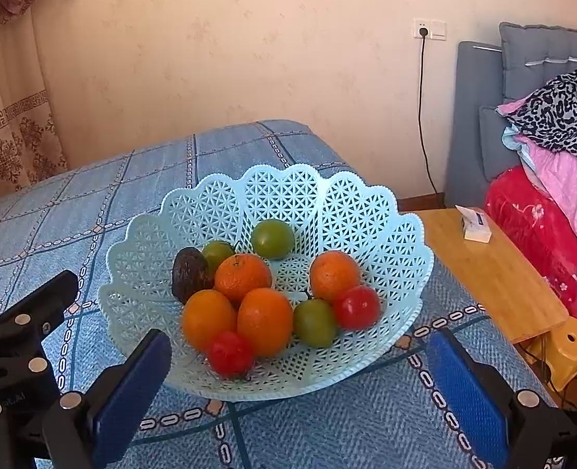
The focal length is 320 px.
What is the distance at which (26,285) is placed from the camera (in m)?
0.27

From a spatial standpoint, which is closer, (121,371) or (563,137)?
(121,371)

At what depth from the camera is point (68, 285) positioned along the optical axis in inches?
5.05

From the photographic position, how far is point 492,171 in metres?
1.17

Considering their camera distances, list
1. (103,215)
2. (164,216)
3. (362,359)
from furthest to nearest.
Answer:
(103,215) > (164,216) > (362,359)

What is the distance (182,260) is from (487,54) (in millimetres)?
1509

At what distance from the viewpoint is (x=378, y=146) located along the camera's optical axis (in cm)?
134.3

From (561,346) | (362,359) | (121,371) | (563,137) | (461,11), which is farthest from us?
(461,11)

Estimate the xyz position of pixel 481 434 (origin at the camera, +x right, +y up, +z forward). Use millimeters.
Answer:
(50, -52, 61)

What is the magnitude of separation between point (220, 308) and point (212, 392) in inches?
2.80

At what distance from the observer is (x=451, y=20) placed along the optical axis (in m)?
1.04

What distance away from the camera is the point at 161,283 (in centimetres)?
22.2

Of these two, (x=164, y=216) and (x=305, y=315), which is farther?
(x=164, y=216)

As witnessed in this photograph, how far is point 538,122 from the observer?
93.3 cm

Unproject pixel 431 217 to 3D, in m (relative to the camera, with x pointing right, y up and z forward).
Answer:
(0.498, 0.060, 1.039)

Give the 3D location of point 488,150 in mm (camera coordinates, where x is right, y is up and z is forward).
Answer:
(853, 368, 1153)

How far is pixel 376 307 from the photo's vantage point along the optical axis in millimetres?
175

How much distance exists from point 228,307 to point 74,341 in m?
0.15

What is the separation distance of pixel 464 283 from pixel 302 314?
0.77 meters

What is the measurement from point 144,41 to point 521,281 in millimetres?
1462

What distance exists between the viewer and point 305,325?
185 millimetres

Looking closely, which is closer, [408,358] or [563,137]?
[408,358]

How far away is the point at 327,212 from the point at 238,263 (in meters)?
0.10
